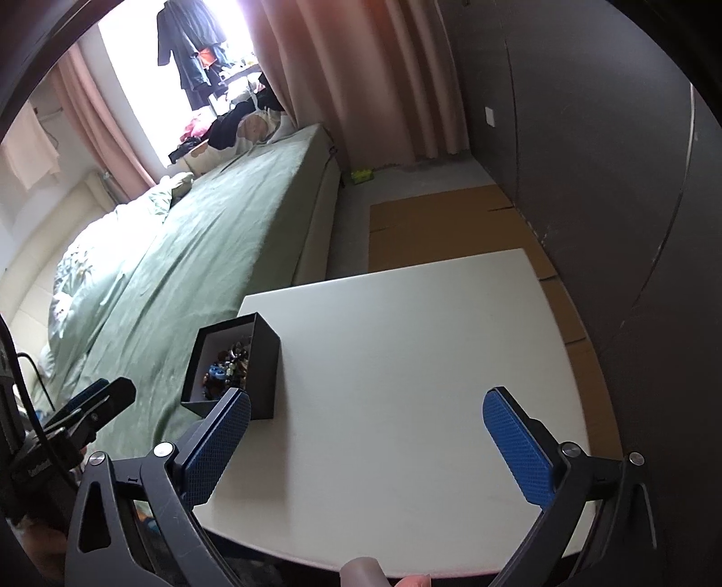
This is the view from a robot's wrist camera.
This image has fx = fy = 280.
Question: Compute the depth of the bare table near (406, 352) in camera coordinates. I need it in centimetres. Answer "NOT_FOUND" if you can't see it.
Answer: Around 28.8 cm

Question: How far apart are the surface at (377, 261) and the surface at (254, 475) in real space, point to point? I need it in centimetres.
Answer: Around 89.2 cm

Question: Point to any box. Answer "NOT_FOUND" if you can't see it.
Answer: (257, 361)

